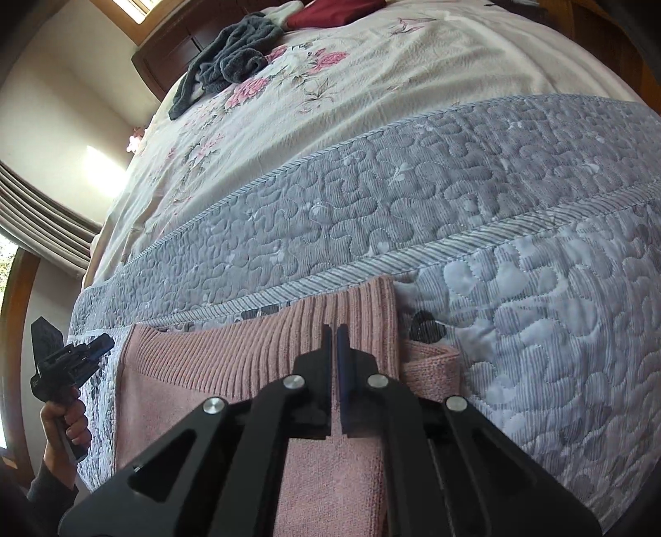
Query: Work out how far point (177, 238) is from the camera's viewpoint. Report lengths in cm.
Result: around 38 cm
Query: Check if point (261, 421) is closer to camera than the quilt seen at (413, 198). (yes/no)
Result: yes
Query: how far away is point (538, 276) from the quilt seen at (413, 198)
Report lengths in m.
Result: around 0.11 m
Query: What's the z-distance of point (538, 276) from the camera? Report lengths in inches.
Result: around 4 in
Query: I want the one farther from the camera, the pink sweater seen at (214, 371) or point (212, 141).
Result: point (212, 141)
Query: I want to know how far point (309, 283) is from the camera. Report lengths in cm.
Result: around 21 cm
